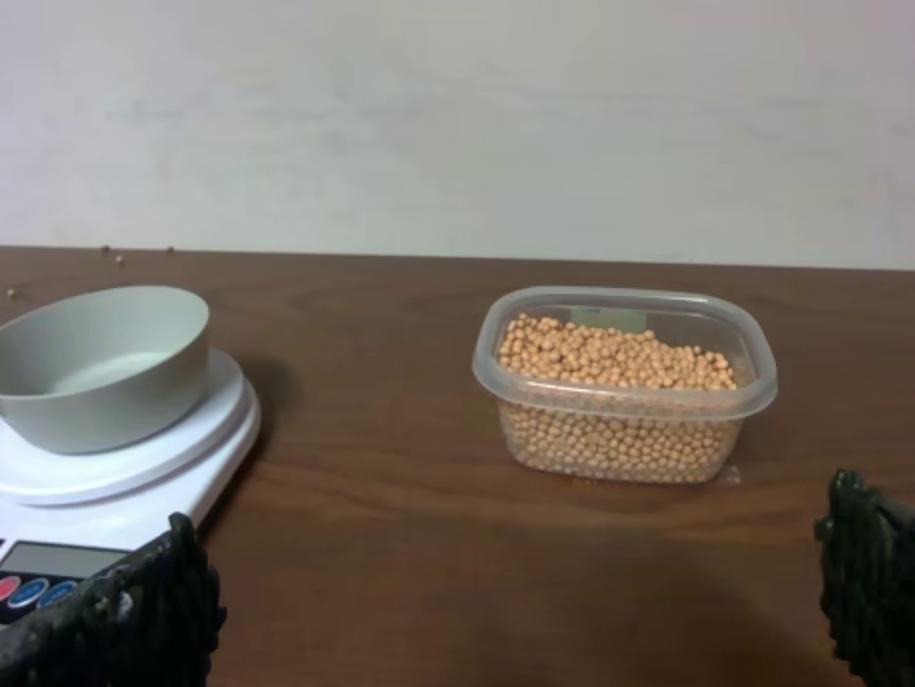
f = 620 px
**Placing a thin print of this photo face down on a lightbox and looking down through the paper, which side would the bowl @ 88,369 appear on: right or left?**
right

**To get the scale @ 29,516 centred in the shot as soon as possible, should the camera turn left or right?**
left

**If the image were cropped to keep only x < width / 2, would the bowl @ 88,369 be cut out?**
no

